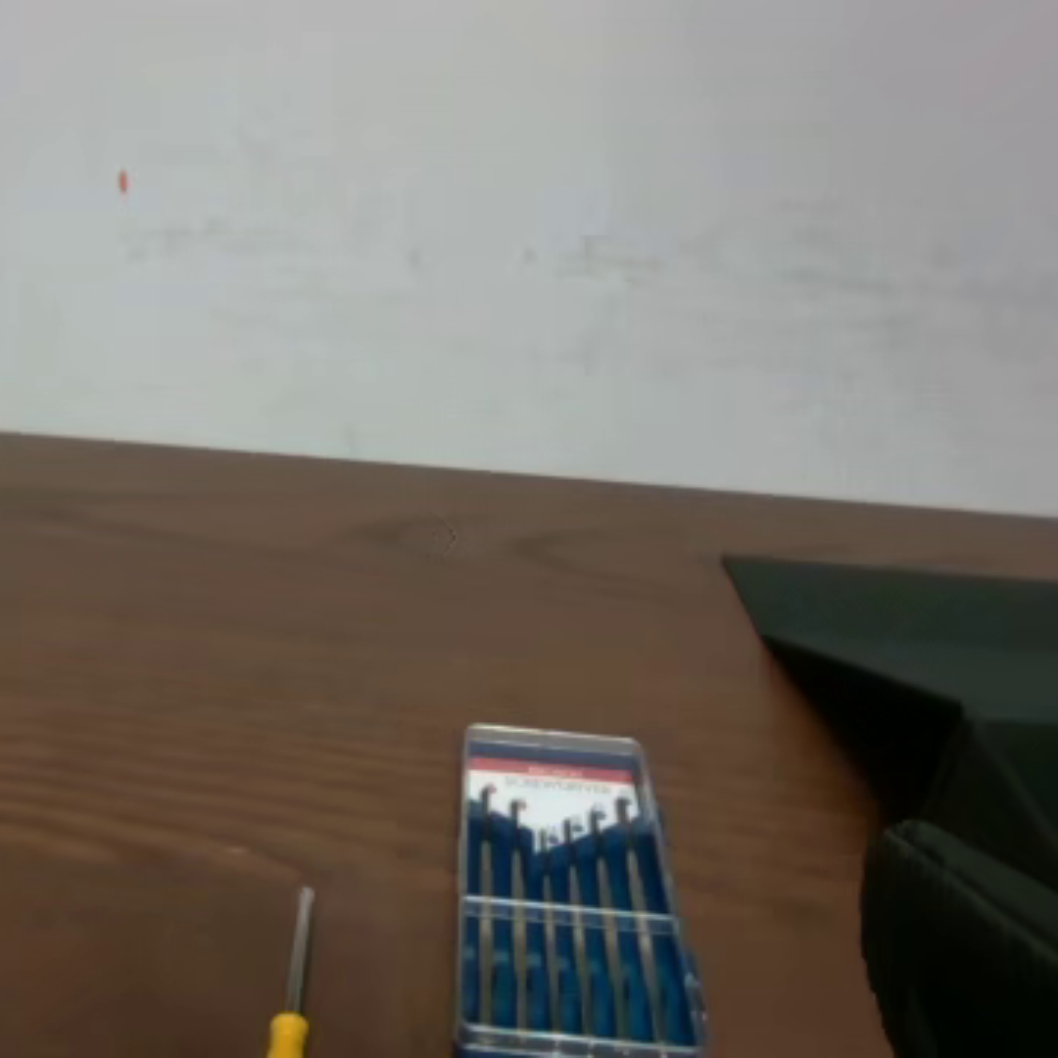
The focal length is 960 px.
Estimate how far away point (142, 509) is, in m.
0.560
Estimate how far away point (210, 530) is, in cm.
54.2
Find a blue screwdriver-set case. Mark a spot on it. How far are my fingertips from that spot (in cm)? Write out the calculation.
Where the fingertips would meet: pixel (394, 868), depth ≈ 9.5 cm
Blue screwdriver-set case: pixel (577, 971), depth ≈ 28.0 cm
Forward = object depth − fingertip depth = 28.0 − 9.5 = 18.5 cm
Right of the fingertips ≈ 5.2 cm
Down from the fingertips ≈ 9.6 cm
Straight-line distance = √(forward² + right² + down²) = √(18.5² + 5.2² + 9.6²) = 21.5 cm
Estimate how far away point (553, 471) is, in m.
0.624
